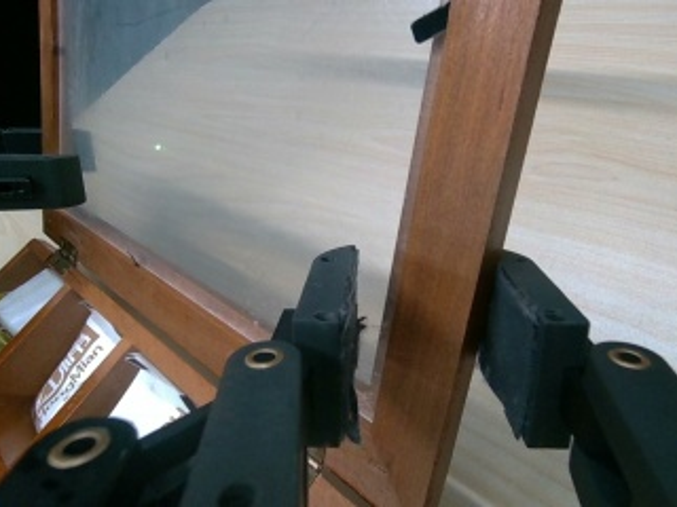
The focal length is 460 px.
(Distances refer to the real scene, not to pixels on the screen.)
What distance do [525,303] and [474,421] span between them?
101mm

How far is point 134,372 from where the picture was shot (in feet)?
0.594

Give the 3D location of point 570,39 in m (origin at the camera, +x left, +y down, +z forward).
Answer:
(-0.133, -0.123, 0.252)

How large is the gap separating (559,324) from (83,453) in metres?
0.066

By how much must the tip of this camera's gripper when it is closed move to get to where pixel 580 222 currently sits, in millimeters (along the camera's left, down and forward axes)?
(-83, -19, 73)

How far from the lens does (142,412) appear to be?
0.170m

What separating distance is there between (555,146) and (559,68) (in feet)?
0.200

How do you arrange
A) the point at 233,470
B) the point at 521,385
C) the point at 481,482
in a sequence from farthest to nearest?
the point at 481,482, the point at 521,385, the point at 233,470

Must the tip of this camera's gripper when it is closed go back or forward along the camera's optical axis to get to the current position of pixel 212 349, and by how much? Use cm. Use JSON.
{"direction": "forward", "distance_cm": 5.0}

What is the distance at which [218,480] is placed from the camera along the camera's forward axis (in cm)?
4.9

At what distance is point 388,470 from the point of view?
9.4 cm

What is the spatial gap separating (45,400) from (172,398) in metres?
0.083

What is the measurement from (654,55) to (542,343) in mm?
229

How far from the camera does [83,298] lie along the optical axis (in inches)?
8.59

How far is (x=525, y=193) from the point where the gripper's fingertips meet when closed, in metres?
0.120

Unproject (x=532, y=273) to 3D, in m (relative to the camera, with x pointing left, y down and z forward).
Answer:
(-0.035, 0.004, 0.081)

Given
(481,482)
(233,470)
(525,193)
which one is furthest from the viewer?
(525,193)

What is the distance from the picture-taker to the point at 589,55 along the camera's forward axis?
23.8 cm

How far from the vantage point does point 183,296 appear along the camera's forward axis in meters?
0.177

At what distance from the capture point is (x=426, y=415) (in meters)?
0.088

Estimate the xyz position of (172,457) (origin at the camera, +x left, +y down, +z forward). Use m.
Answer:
(0.023, 0.028, 0.066)

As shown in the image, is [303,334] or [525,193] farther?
[525,193]

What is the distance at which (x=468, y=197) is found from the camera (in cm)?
8.0

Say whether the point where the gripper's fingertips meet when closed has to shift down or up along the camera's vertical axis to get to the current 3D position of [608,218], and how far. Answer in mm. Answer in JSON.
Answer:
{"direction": "up", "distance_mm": 21}

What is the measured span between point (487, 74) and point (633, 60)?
0.680 ft

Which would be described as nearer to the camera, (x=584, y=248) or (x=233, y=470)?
(x=233, y=470)

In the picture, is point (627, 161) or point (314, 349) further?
point (627, 161)
